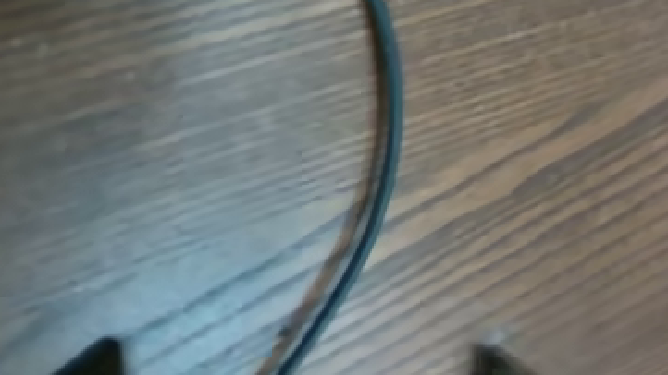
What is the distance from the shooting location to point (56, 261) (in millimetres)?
159

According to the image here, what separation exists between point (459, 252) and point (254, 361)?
77 mm

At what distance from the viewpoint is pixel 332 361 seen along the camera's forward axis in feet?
0.667

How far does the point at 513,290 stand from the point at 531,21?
96mm

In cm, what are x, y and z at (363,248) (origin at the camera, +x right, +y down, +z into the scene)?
(0.9, 1.9, 19.1)

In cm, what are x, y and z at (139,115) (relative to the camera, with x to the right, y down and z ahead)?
(-5.1, -1.9, 15.4)

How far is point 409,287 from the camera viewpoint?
8.05 inches

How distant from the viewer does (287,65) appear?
0.164 m

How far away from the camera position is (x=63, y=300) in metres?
0.163

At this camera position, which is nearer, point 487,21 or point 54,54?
point 54,54

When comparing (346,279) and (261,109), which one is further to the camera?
(346,279)

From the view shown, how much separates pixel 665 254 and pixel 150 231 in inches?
7.79

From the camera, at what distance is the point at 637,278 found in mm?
243

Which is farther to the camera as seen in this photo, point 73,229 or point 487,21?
point 487,21

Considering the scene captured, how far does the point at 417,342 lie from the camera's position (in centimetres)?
21.4

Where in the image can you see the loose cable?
(389, 102)

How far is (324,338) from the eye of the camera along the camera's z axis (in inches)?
7.84

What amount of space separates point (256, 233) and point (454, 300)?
7.8cm
